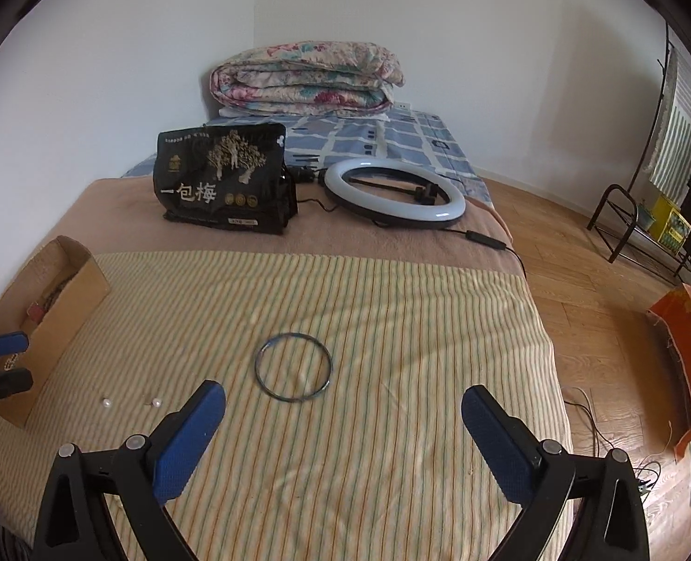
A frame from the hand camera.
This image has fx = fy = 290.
Distance from camera to the surface at (472, 189) minus distance to the surface at (463, 265): what is it in cm? A rough figure will do. Say it as you would aloud. twenty-two centimetres
What is the true 3D distance from the surface at (254, 97) to the surface at (438, 185) in cm? A rough figure will do. Say it as you would aloud. eighty-five centimetres
Range to the surface at (244, 406) in cm? A rough figure will do. Say it as you would aloud. twenty-two centimetres
From this vantage point, how far off is the surface at (438, 185) in cm? A rough figure will do. Say it as you would aloud. fifty centimetres
The surface at (254, 97) or the surface at (337, 139), farther from camera? the surface at (254, 97)
i need the depth for the surface at (411, 141)
Use cm. A rough figure will do. Say it as you would aloud. eighty-three centimetres
